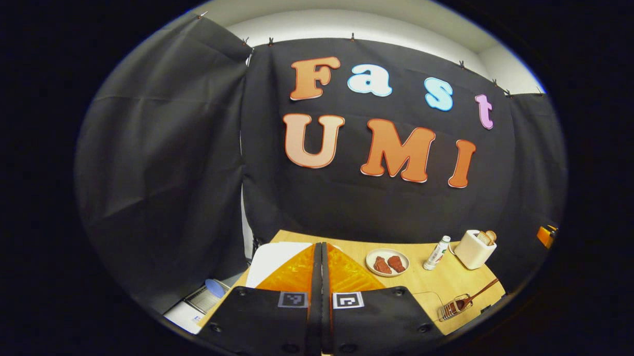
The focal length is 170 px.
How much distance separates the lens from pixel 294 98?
0.755 metres

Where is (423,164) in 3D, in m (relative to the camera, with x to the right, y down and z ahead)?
(0.502, -0.072, 0.660)

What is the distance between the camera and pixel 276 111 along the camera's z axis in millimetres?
829

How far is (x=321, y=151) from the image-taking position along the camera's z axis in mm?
806

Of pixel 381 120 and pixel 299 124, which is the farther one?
pixel 299 124

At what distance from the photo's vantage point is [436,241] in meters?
0.742

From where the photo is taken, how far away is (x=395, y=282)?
0.472m

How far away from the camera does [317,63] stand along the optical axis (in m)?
0.657

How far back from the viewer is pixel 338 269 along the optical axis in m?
0.099

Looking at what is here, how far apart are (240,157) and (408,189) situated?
0.958 m

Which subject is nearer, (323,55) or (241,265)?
(323,55)

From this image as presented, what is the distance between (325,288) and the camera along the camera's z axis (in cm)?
7.5

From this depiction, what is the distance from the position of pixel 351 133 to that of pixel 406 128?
0.870 ft

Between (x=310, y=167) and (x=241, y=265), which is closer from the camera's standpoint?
(x=310, y=167)

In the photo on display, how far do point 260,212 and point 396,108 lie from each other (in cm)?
105.0

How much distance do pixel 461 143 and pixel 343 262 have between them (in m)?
0.891

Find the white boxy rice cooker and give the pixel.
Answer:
(272, 258)

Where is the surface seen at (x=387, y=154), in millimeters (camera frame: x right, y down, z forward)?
(324, -125, 703)
